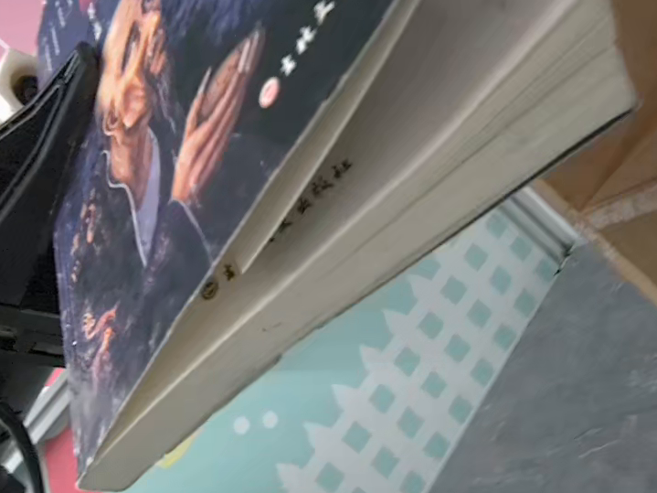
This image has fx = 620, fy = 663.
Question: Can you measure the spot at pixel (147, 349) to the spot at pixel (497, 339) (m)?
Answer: 0.813 m.

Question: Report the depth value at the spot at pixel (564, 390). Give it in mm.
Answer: 642 mm.

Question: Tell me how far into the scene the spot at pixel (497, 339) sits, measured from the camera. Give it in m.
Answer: 0.886 m.

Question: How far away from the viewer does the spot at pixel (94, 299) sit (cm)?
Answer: 16.5 cm.

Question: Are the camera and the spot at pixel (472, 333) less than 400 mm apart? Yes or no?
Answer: No.

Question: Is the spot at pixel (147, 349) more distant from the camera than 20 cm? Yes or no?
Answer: No.

